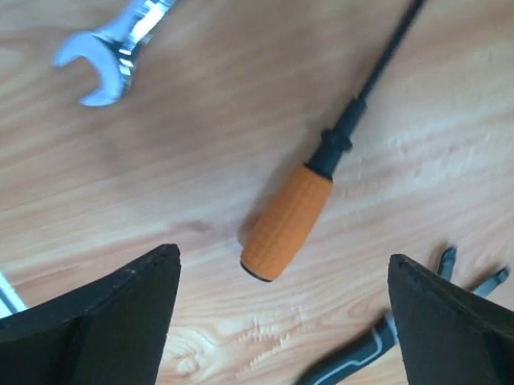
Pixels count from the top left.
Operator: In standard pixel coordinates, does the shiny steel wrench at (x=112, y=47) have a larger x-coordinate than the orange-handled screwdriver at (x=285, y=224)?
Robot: No.
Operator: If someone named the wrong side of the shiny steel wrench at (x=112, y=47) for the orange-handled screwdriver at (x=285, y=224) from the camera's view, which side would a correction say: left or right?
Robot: Right.
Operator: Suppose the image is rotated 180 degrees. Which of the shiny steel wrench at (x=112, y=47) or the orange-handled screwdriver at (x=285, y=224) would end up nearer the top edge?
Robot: The orange-handled screwdriver.
